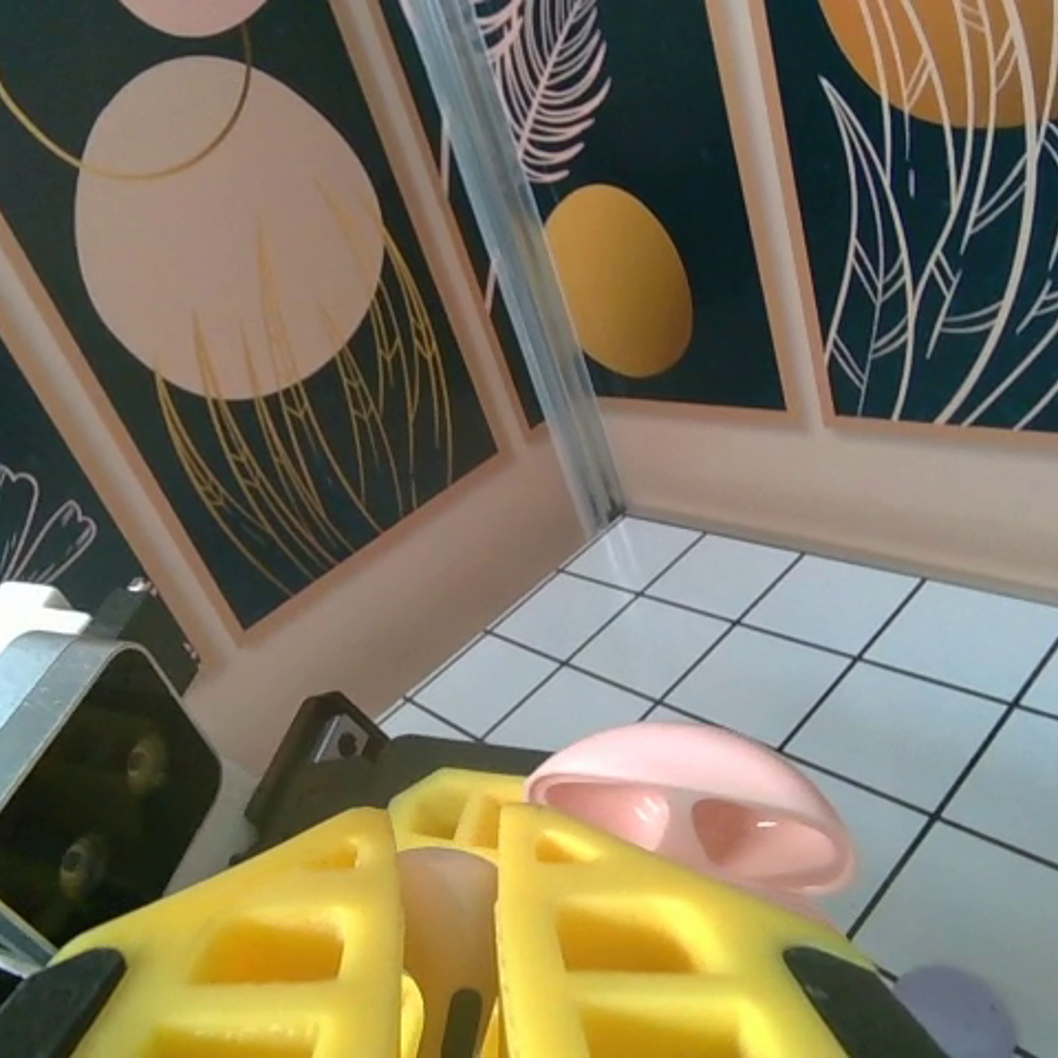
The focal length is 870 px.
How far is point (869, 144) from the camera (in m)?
0.546
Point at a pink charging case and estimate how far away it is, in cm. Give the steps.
Position in the image: (699, 794)
Edges: (574, 742), (854, 860)
Size in the image = √((854 - 574)² + (860 - 742)²) = 304 px
Real size ≈ 4.1 cm
Distance = focal length · real size / size in the image = 870 · 4.1 / 304 = 11.7 cm
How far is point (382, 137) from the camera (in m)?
0.736
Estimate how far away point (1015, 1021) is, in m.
0.392
